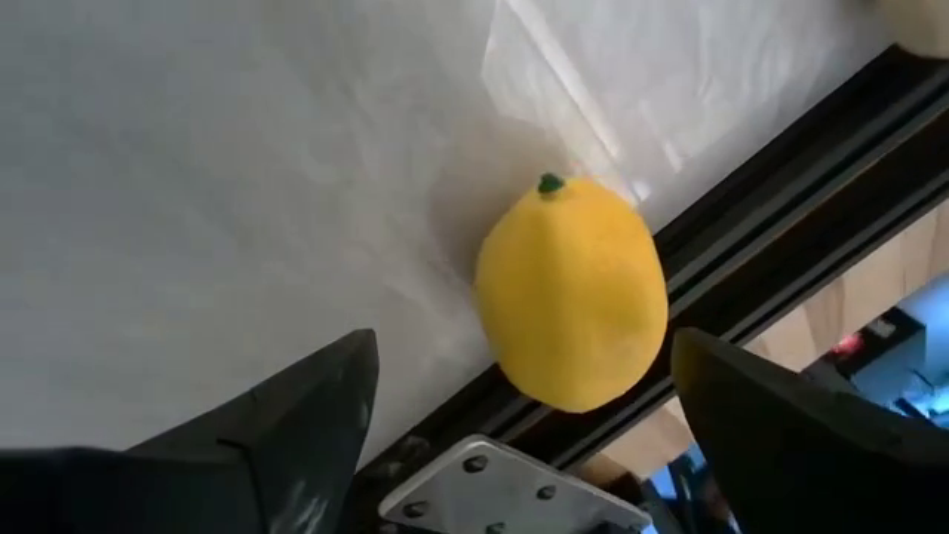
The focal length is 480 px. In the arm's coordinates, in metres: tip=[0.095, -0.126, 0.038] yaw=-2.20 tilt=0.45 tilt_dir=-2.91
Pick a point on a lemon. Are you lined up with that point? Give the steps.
Lemon: at (571, 294)
Spot straight below the gripper: (525, 352)
Offset right in the image ≈ 0.008 m
Offset up in the image ≈ 0.016 m
Image right, in the arm's axes = (cos(yaw), sin(yaw)) = (cos(-2.20), sin(-2.20)) = (-0.589, -0.808)
Image up, in the arm's axes = (-sin(yaw), cos(yaw)) = (0.808, -0.589)
Move = offset right × image right + offset up × image up = 0.008 × (-0.589, -0.808) + 0.016 × (0.808, -0.589) = (0.008, -0.016) m
Target = tip + move = (0.095, -0.126) + (0.008, -0.016) = (0.103, -0.142) m
Length of the move = √(0.008² + (-0.016)²) = 0.018 m
Lined up (within 0.02 m)? 0.018 < 0.02, so yes
